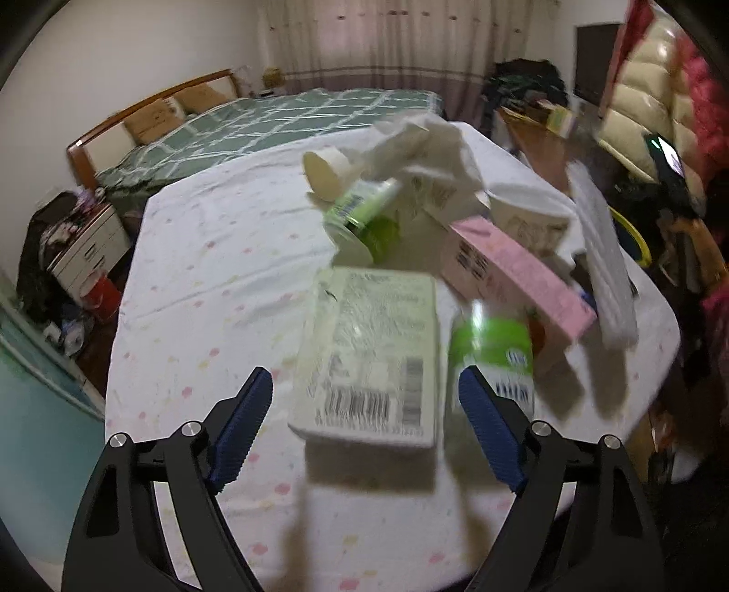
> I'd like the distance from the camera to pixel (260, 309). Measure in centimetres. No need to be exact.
22 cm
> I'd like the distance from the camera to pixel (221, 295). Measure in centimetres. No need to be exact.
24 cm
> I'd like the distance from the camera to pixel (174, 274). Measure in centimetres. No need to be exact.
26 cm
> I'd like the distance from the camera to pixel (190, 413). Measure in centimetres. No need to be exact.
16 cm
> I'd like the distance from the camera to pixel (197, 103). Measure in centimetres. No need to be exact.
166 cm
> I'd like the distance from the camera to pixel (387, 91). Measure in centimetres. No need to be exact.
175 cm
